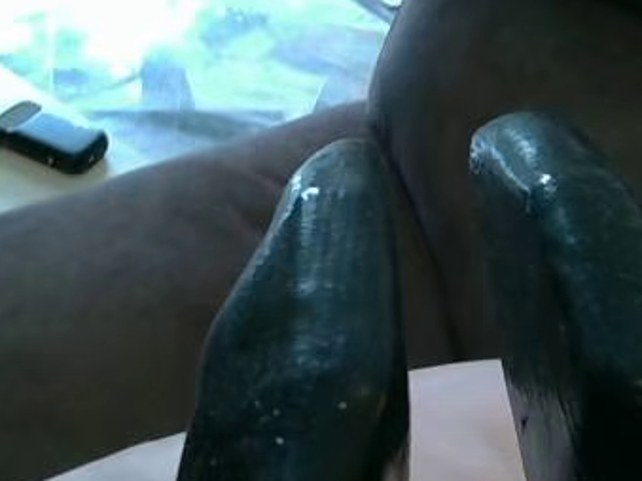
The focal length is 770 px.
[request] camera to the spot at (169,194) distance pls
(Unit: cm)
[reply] I'd estimate 52.0 centimetres.
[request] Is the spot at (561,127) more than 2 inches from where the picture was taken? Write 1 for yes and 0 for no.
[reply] 1
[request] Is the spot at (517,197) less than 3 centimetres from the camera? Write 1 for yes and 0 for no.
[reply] 0
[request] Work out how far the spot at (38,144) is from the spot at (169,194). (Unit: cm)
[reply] It's about 41.6 centimetres.
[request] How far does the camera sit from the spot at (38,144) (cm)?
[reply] 86.3 centimetres.
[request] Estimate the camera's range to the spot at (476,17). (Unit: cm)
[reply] It's about 53.7 centimetres away.
